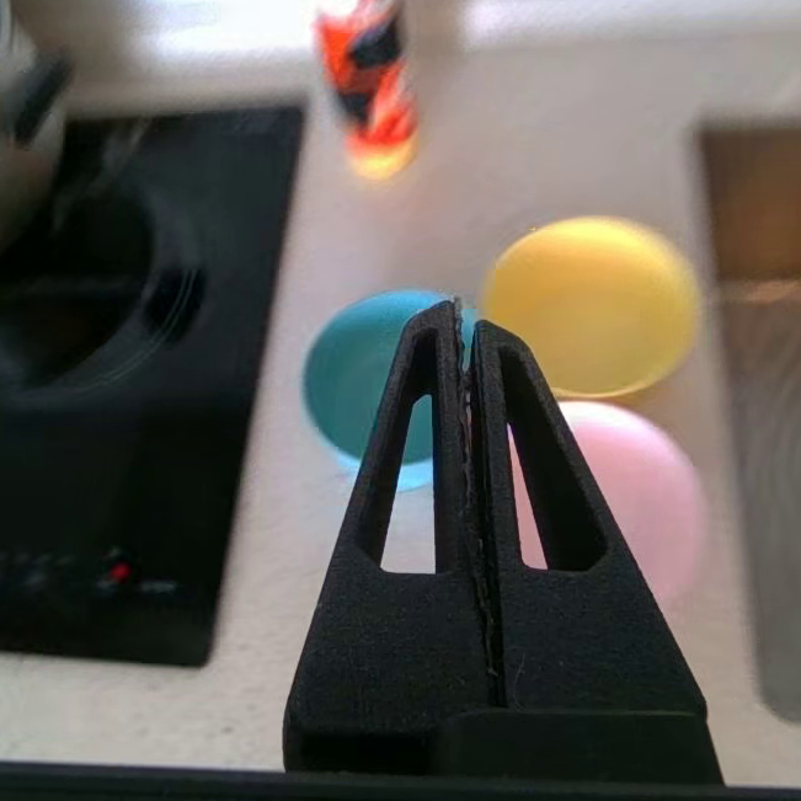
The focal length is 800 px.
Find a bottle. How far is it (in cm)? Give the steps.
Location: (363, 60)
Edge pixels: (321, 49), (400, 30)
Size in pixels = sqrt((400 - 321)**2 + (49 - 30)**2) = 81 px
True size ~ 5.0 cm
Depth = focal length * true size / size in pixels = 800 * 5.0 / 81 = 49.4 cm
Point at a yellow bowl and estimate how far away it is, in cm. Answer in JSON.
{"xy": [593, 294], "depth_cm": 51.2}
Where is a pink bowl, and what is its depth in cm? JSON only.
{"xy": [642, 470], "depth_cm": 42.8}
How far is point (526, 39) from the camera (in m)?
0.643
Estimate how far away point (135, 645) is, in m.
0.454
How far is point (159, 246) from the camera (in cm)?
58.5
